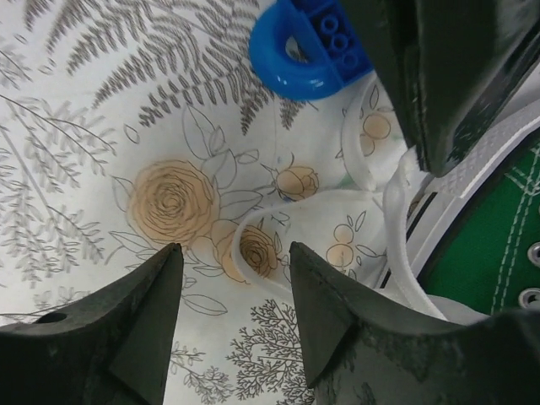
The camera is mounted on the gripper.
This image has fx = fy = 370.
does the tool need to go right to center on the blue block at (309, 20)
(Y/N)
Y

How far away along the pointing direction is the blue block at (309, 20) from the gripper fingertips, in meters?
About 0.064 meters

